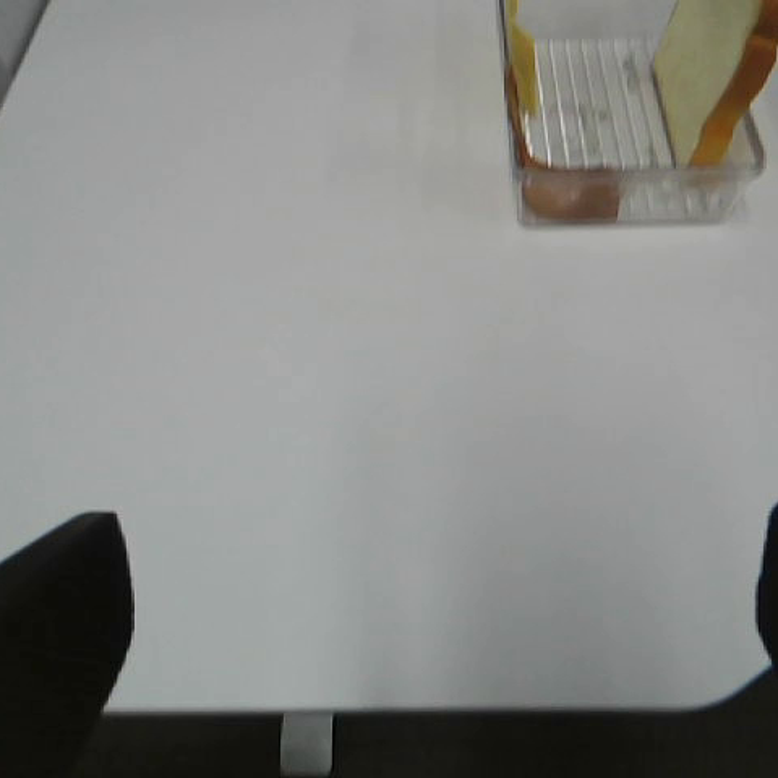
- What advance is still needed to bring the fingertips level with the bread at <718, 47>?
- 35.8cm ahead.
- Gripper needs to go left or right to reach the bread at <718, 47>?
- Hmm, right.
